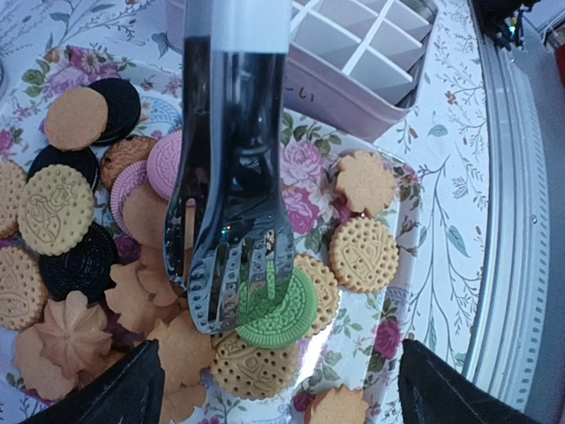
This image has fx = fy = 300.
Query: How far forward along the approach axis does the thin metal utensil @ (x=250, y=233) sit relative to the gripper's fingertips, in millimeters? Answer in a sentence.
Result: The approach-axis offset between the TCP and the thin metal utensil @ (x=250, y=233) is 13 millimeters.
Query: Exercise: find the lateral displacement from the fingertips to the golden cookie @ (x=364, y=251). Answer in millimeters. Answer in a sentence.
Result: The left/right displacement of the golden cookie @ (x=364, y=251) relative to the tool tip is 50 millimeters to the right.
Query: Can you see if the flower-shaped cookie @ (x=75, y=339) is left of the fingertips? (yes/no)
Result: yes
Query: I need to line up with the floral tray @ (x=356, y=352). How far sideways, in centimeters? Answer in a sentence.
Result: The horizontal offset in the image from the tool tip to the floral tray @ (x=356, y=352) is 4.7 centimeters to the right.
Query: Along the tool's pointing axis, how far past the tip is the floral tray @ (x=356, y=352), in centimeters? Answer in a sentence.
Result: Along the tool axis, the floral tray @ (x=356, y=352) sits beyond the tool tip by 5.2 centimeters.
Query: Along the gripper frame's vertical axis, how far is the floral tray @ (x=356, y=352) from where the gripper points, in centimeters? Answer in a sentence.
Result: For the arm to point straight at the floral tray @ (x=356, y=352), its up/down shift in the tool frame is 6.8 centimeters down.
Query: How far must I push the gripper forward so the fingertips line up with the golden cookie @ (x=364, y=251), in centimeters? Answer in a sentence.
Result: Ignoring sideways offset, the golden cookie @ (x=364, y=251) is ahead of the fingertips along the gripper's pointing direction by 8.5 centimeters.
